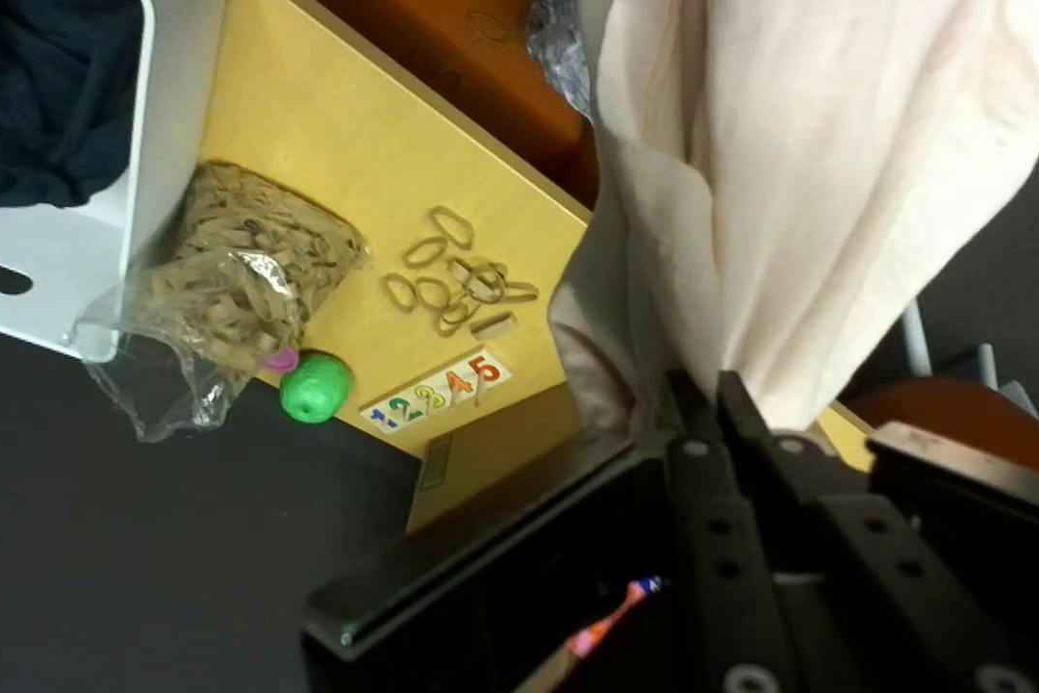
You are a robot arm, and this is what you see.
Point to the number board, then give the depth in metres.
(437,390), 0.883 m
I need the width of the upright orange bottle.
Not in view
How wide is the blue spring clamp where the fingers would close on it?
Blue spring clamp not visible
